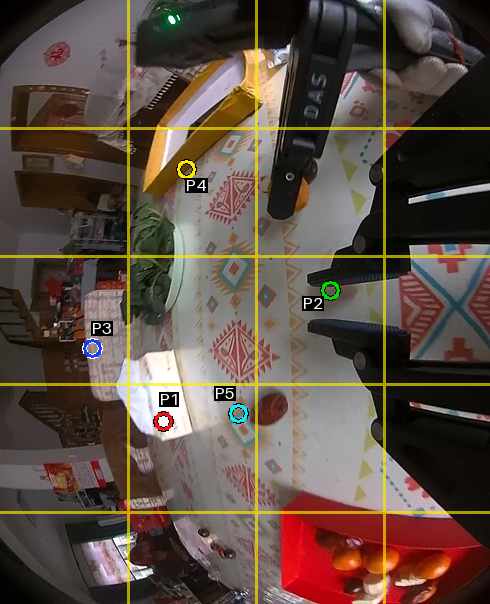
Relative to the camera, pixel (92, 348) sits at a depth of 67 centimetres.
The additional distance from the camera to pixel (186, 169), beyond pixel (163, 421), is 6 centimetres.
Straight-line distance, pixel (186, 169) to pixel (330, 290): 34 centimetres.
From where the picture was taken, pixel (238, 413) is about 24 centimetres away.
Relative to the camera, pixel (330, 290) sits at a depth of 17 centimetres.
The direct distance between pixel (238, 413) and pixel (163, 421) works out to 13 centimetres.
